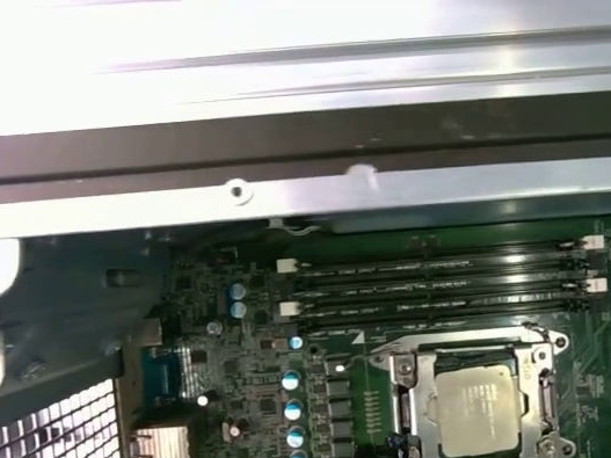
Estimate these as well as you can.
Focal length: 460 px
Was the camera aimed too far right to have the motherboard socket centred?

no

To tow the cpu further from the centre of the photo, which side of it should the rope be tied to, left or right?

right

